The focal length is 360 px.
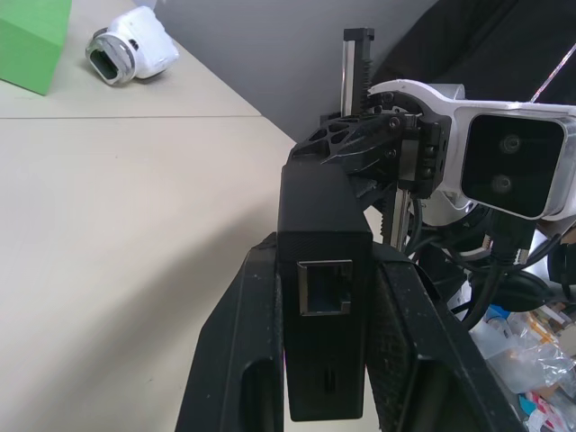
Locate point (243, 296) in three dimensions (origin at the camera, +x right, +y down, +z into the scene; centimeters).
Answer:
(-0.8, 1.5, 6.7)

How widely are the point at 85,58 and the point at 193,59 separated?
0.885 ft

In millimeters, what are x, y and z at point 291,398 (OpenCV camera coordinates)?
(1, 44, 85)

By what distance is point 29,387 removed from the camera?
156 mm

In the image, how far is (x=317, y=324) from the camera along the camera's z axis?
76 mm

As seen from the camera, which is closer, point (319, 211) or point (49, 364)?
point (319, 211)

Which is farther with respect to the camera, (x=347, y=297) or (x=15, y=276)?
(x=15, y=276)

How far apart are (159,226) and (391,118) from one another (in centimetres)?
20.4

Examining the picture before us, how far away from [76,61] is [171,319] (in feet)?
1.03

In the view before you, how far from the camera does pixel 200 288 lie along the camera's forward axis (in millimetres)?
260

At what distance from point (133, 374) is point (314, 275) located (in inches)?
6.33

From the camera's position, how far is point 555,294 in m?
0.35

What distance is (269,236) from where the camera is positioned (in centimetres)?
9.4

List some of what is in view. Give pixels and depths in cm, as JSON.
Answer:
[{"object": "empty square socket", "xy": [322, 285], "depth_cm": 7.4}]

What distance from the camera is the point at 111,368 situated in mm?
183

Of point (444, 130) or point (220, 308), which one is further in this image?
point (444, 130)

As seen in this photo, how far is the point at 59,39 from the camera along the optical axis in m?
0.29

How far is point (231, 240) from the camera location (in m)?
0.32
